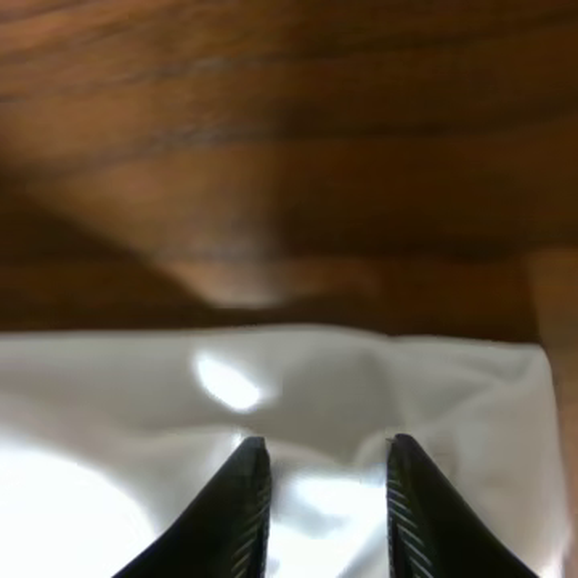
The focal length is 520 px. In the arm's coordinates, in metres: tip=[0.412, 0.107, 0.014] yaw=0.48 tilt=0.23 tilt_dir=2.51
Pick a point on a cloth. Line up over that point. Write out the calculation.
Cloth: pixel (21, 448)
Going straight down, the gripper lands at: (339, 416)
Offset right in the image ≈ -0.078 m
Offset up in the image ≈ -0.013 m
Image right, in the arm's axes = (cos(yaw), sin(yaw)) = (cos(0.48), sin(0.48)) = (0.887, 0.462)
Image up, in the arm's axes = (-sin(yaw), cos(yaw)) = (-0.462, 0.887)
Move = offset right · image right + offset up · image up = -0.078 · (0.887, 0.462) + (-0.013) · (-0.462, 0.887) = (-0.063, -0.048) m
Goal = tip + move = (0.412, 0.107) + (-0.063, -0.048) = (0.349, 0.059) m
Distance to move = √((-0.063)² + (-0.048)²) = 0.079 m
Lined up to begin with (within 0.02 m)? 0.079 ≥ 0.02, so no
